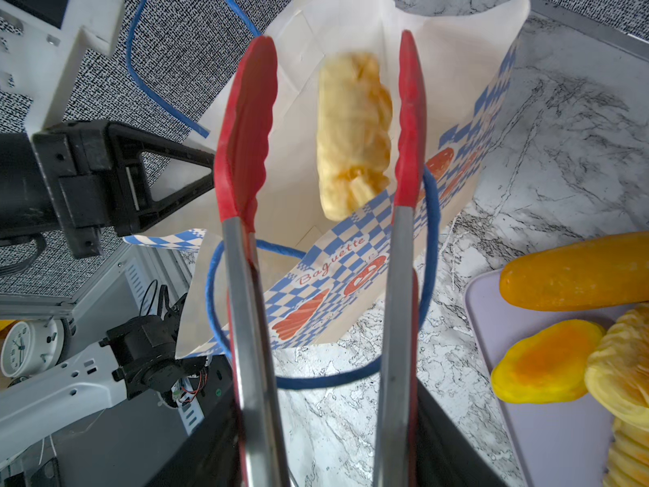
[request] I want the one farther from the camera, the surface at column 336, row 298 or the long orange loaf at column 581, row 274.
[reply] The long orange loaf at column 581, row 274 is farther.
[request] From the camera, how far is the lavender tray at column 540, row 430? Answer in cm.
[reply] Roughly 30.8 cm from the viewpoint.
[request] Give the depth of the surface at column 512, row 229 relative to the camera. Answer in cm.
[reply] Around 36.0 cm.
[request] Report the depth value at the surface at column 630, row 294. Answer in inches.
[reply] Somewhere near 10.8 in.
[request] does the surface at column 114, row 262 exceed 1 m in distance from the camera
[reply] no
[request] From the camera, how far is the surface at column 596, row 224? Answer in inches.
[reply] I'd say 13.0 in.
